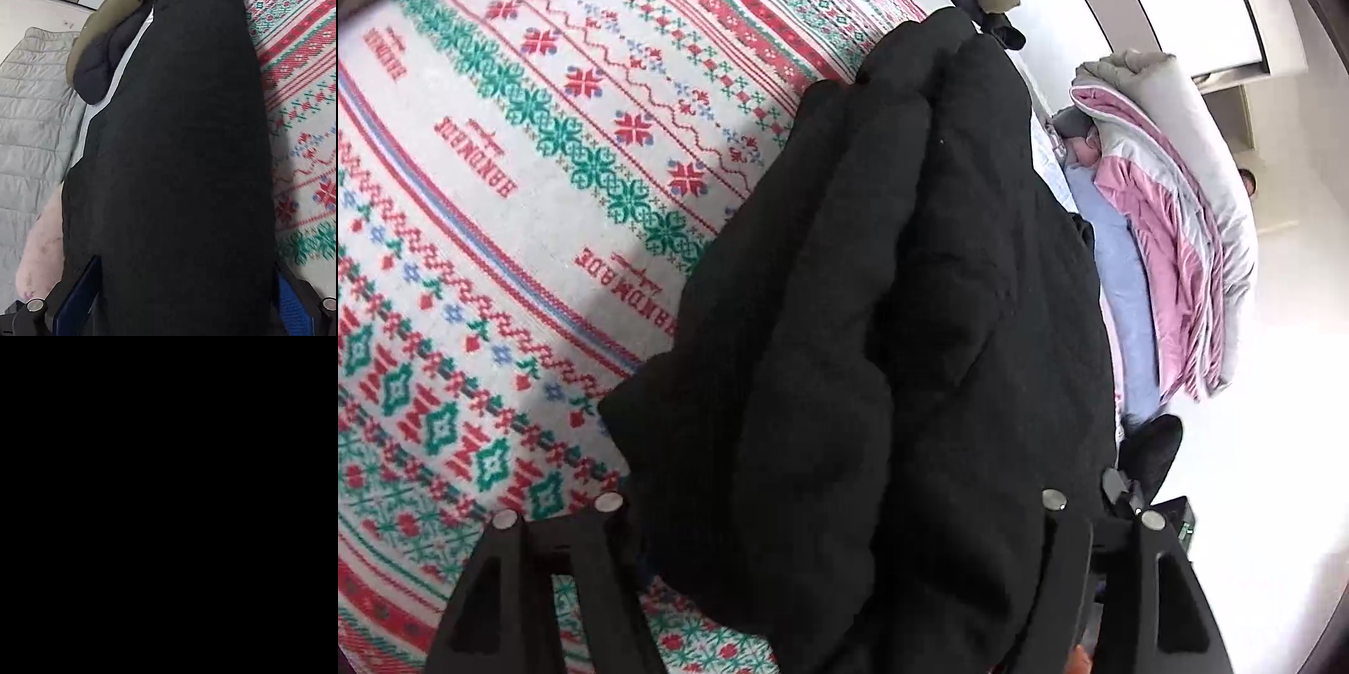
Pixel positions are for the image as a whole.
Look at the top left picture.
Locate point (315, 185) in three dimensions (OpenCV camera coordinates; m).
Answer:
(0.082, 0.008, 0.113)

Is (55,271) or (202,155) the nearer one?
(202,155)

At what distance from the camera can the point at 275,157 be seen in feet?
0.47

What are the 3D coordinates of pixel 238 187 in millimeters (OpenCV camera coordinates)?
(33, 9, 107)

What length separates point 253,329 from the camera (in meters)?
0.08

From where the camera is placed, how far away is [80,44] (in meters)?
0.78

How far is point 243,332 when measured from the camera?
0.08 metres

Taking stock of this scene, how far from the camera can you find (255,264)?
93mm

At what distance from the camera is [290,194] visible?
12.7 centimetres

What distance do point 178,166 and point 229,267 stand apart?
1.99 inches

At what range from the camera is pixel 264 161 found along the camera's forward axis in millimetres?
117

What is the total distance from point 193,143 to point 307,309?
88 millimetres

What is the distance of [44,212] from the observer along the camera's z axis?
1.524ft

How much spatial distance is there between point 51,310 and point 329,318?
10.1 centimetres

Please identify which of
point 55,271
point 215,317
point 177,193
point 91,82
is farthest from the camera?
point 91,82

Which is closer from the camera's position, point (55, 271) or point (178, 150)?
point (178, 150)

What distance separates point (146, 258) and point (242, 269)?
4.2 cm
